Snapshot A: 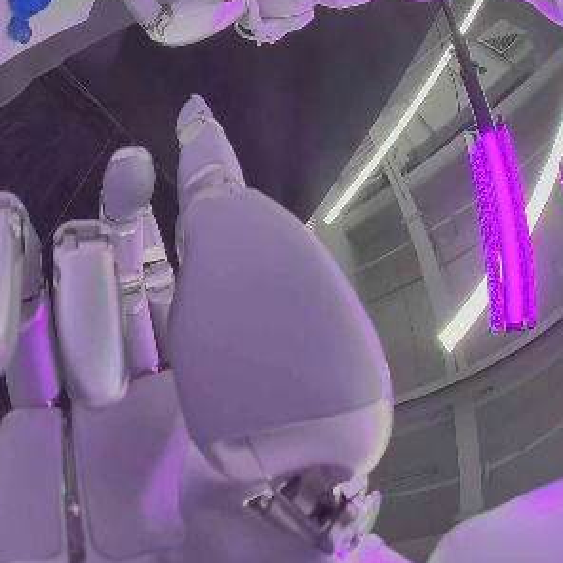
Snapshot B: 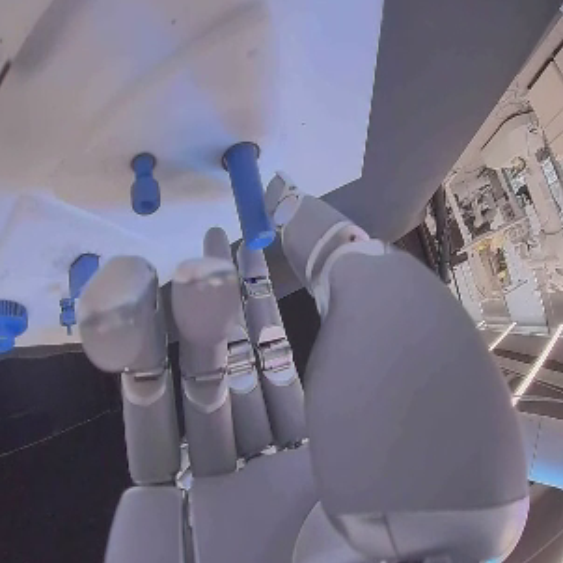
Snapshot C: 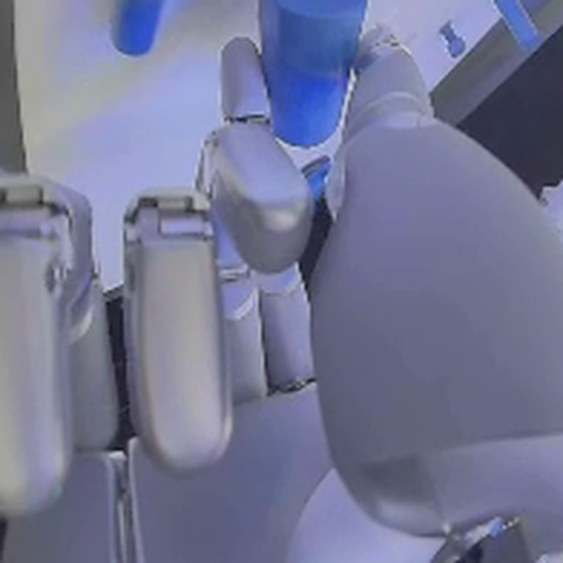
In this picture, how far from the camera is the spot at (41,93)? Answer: Approximately 4.4 inches.
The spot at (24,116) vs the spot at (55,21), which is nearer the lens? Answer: I'd say the spot at (55,21).
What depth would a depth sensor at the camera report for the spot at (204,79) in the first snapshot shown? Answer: The camera is 29.6 inches from the spot at (204,79) in the first snapshot shown.
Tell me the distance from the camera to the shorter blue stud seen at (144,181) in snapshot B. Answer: 3.9 inches, roughly.
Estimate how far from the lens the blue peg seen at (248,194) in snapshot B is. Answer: Close to 4.7 inches.
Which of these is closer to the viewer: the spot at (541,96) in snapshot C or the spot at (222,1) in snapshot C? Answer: It's the spot at (222,1) in snapshot C.
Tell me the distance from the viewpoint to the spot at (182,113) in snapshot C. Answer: The spot at (182,113) in snapshot C sits about 6.7 inches away.
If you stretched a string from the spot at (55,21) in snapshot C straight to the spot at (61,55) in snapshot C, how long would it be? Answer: roughly 0.5 inches
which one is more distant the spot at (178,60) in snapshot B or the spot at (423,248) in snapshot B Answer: I think the spot at (423,248) in snapshot B.
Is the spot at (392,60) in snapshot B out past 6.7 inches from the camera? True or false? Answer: false
